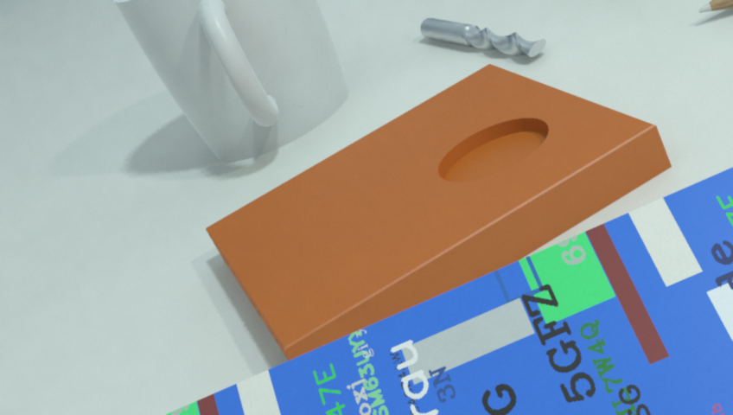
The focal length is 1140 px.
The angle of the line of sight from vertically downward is 67°.
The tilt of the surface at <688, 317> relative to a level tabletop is 35°.
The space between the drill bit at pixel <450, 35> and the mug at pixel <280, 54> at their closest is 4.0 centimetres.
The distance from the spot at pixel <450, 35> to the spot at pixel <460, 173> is 14.8 centimetres.
